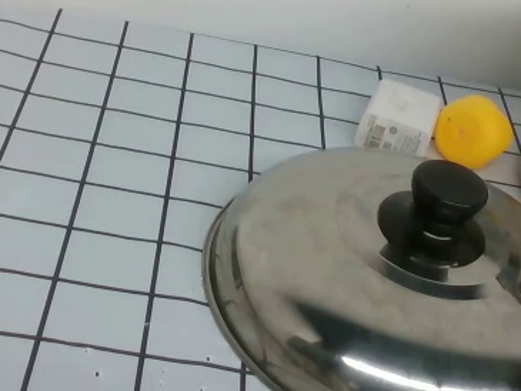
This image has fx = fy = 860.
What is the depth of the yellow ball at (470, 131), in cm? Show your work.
Physical size ≈ 5.0 cm
Endpoints: (448, 104), (492, 158)
Apparent size = √((492 − 448)² + (158 − 104)²) = 70 px
Depth = focal length × physical size ÷ apparent size = 860 × 5.0 ÷ 70 = 61.4 cm
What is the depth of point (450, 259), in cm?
44.0
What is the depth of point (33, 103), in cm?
58.2
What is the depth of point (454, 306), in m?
0.422
